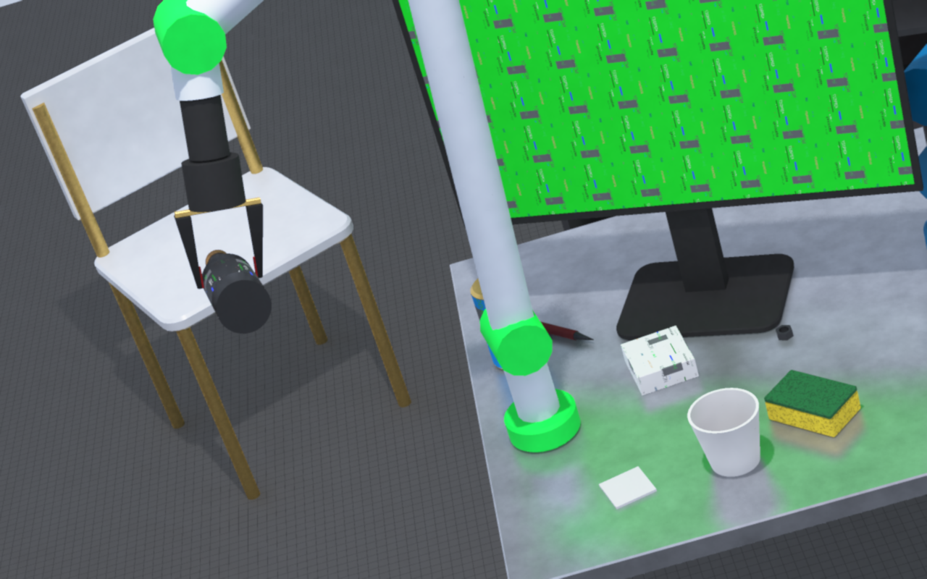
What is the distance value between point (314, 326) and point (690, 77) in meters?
2.099

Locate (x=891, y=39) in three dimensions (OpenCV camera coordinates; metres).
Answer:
(0.501, -0.293, 2.233)

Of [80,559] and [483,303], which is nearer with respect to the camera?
[483,303]

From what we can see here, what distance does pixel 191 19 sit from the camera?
2.050m

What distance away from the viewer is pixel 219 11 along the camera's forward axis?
2.055 metres

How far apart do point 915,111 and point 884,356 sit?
30.5cm

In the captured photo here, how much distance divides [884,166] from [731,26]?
261 millimetres

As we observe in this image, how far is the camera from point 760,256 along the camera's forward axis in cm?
256.2

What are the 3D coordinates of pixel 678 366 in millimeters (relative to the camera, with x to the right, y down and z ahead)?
(269, 96, 2379)

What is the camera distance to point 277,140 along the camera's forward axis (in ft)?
17.372

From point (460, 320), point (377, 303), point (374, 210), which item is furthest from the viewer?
point (374, 210)

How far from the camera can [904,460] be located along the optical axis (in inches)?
84.81

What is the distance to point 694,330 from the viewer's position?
8.075ft

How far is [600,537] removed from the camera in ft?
7.176

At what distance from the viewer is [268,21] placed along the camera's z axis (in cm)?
603.4

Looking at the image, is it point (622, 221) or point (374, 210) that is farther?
point (374, 210)

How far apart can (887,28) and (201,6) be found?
0.796m
